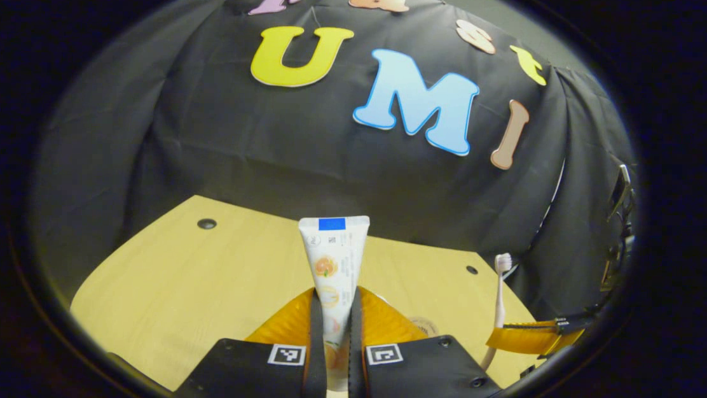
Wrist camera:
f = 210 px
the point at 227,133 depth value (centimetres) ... 54.2
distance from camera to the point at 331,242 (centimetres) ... 10.4
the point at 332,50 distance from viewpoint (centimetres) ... 47.8
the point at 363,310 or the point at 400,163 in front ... point at 363,310
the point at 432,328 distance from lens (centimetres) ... 34.3
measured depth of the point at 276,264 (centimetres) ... 42.6
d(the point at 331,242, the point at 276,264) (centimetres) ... 39.2
